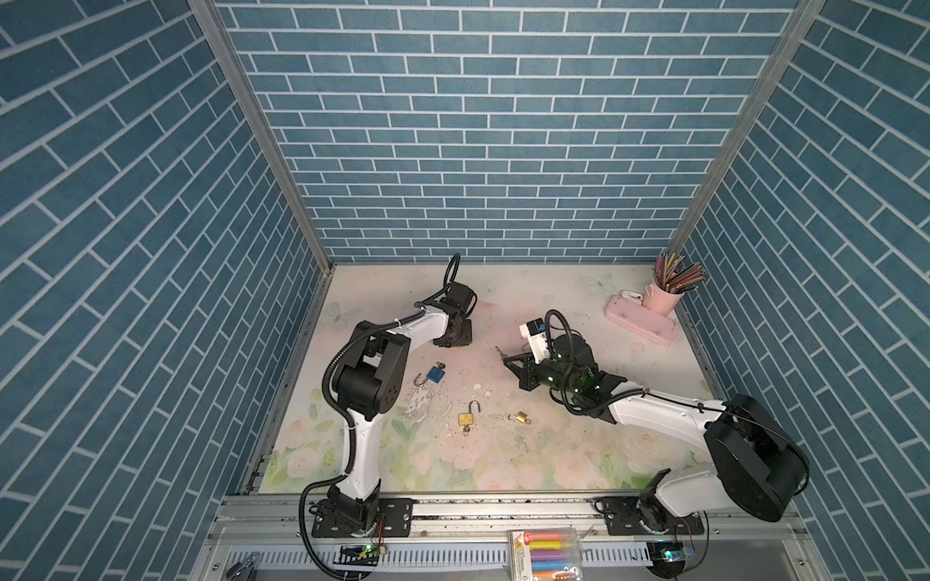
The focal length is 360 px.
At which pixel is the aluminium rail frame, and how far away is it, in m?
(447, 539), 0.734 m
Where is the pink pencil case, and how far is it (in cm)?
(633, 315), 108.0 cm
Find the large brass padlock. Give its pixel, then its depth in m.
(464, 419), 0.890 m
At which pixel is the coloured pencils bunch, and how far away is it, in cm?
(670, 272), 105.2 cm
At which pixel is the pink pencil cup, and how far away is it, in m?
(665, 303), 1.059 m
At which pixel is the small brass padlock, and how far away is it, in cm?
(522, 417), 89.2 cm
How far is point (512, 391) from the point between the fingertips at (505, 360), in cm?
14.0
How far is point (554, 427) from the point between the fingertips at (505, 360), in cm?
21.3
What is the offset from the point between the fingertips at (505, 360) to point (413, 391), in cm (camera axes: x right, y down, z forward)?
-23.6, 9.8, 9.5
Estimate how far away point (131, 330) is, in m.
0.568
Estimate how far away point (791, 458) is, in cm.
45.3
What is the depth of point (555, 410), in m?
0.908
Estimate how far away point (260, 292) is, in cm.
89.9
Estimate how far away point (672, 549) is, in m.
0.728
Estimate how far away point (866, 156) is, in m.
0.615
